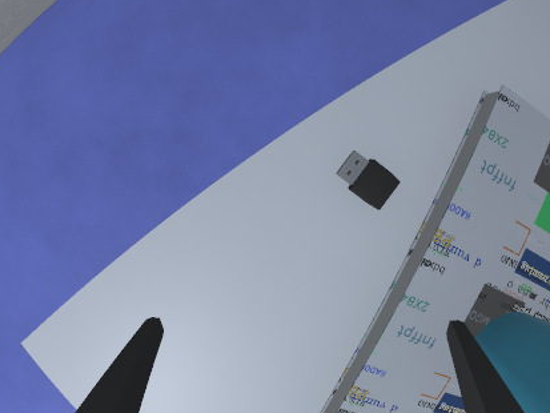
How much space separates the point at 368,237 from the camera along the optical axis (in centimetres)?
19.1

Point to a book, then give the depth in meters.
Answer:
[480, 268], 0.172 meters

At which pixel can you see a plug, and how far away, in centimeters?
(368, 179), 18.0 centimeters

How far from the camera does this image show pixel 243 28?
180 millimetres

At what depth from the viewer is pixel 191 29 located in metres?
0.180

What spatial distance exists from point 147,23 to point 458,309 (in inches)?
8.31

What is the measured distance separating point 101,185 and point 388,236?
0.147 metres

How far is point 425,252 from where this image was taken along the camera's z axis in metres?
0.172

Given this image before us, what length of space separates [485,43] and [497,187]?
0.260 ft

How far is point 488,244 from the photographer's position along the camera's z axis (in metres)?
0.170

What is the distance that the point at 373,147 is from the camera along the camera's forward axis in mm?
185

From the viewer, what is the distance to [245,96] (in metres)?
0.184

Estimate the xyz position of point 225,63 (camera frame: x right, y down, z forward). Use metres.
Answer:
(-0.025, -0.069, 0.182)

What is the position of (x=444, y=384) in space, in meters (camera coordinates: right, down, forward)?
(0.087, 0.094, 0.180)

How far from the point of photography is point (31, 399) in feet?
0.680
